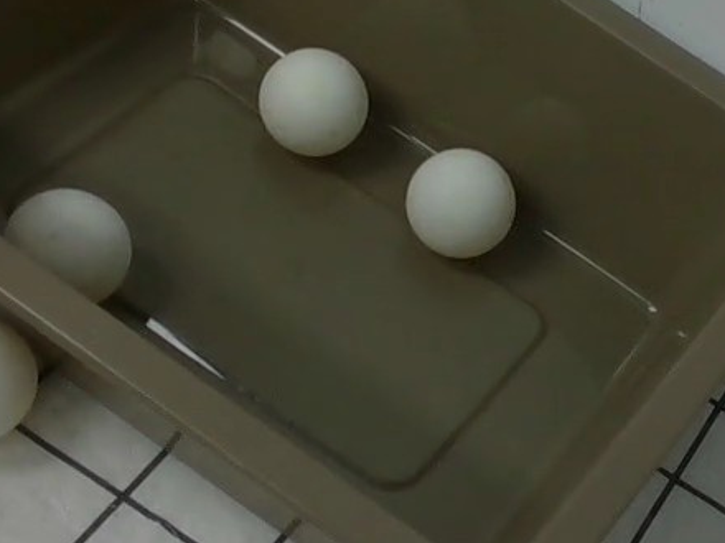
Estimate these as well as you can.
From the spot at pixel x=529, y=448, how far is the spot at pixel x=116, y=272?
A) 15.0 centimeters B) 31.5 centimeters
A
What's the depth to the spot at pixel x=486, y=260?
A) 34.7 centimeters B) 56.2 centimeters
B
Please report the distance between the lens and the spot at pixel x=508, y=83.
A) 33.5 centimeters B) 55.1 centimeters
B
What is the depth value of the spot at pixel x=498, y=173?
A) 81.0 centimeters B) 36.3 centimeters C) 54.2 centimeters D) 121.1 centimeters
C
Please tell me the depth of the spot at pixel x=440, y=524 as seen from the camera.
A) 84.5 centimeters B) 49.0 centimeters C) 145.7 centimeters
B
